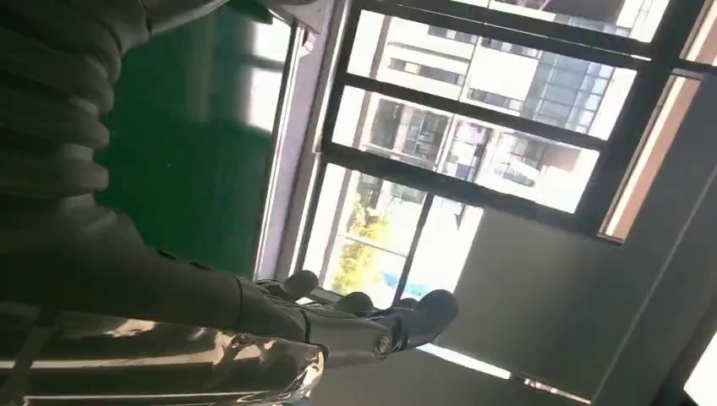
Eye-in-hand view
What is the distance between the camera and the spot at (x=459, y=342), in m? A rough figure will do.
2.3
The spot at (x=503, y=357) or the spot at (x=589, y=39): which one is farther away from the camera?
spot at (x=503, y=357)
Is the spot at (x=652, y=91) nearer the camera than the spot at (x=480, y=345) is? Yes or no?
yes
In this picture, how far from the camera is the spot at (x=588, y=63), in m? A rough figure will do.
1.9
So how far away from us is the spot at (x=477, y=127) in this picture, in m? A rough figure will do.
2.2
